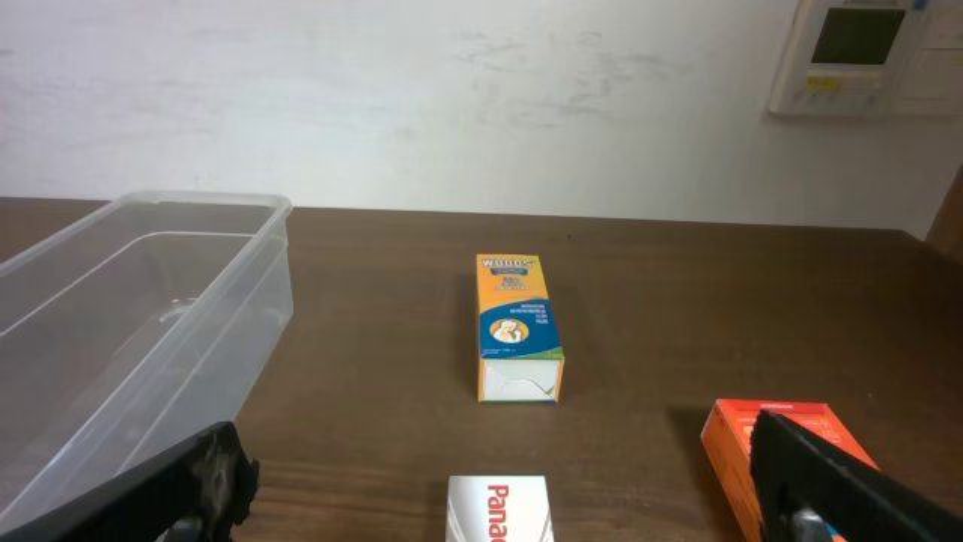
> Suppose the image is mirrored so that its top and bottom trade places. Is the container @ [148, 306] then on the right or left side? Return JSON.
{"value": "left"}
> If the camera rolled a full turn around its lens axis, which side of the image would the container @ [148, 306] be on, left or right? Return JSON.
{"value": "left"}
